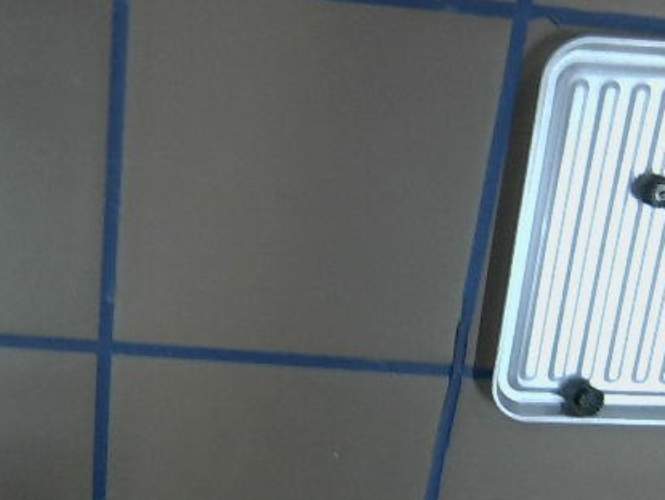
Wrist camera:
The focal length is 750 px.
Looking through the camera, the point at x=444, y=90 is about 47.2 centimeters away.
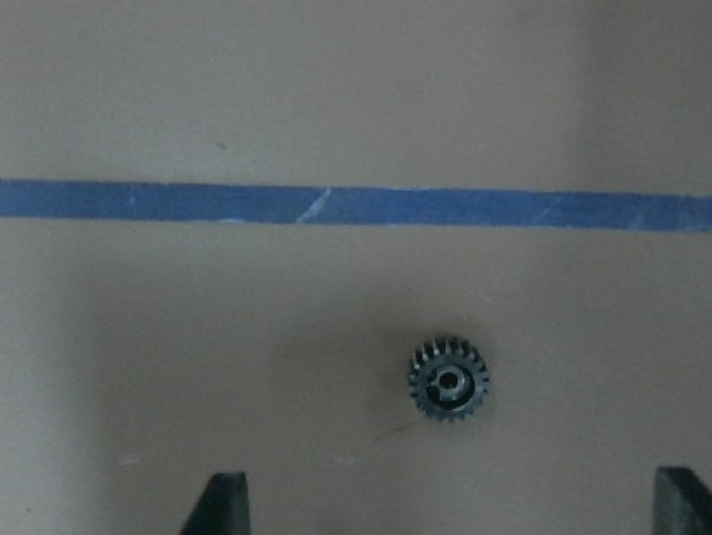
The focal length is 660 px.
Looking through the camera, the point at x=298, y=438 is about 19.2 centimeters away.
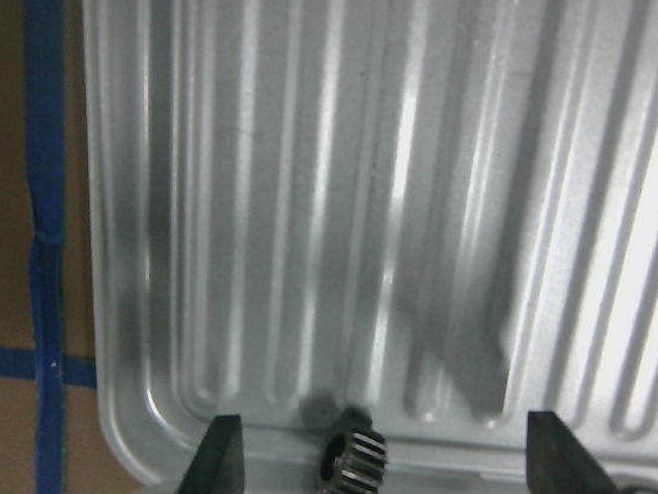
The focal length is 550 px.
Looking through the camera, the point at x=75, y=477 is about 17.6 centimeters away.
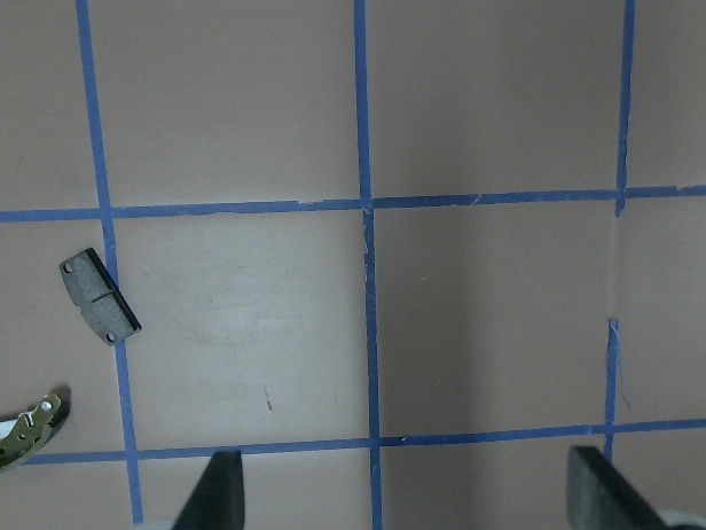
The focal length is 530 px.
Looking through the camera, the point at x=258, y=383 is about 52.1 centimeters away.
